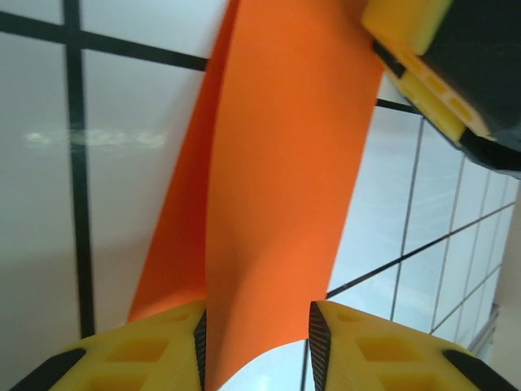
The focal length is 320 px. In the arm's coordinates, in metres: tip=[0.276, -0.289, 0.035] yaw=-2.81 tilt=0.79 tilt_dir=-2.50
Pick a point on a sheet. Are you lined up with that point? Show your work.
Sheet: pixel (285, 163)
Spot straight below the gripper: (211, 282)
Error right in the image ≈ 0.035 m
Error up in the image ≈ 0.039 m
Image right, in the arm's axes = (cos(yaw), sin(yaw)) = (cos(-2.81), sin(-2.81)) = (-0.946, -0.326)
Image up, in the arm's axes = (-sin(yaw), cos(yaw)) = (0.326, -0.946)
Move = error right × image right + error up × image up = 0.035 × (-0.946, -0.326) + 0.039 × (0.326, -0.946) = (-0.020, -0.048) m
New position = tip + move = (0.276, -0.289) + (-0.020, -0.048) = (0.256, -0.337) m
Distance to move = √((-0.020)² + (-0.048)²) = 0.052 m
Lined up (within 0.02 m)? 0.052 ≥ 0.02, so no
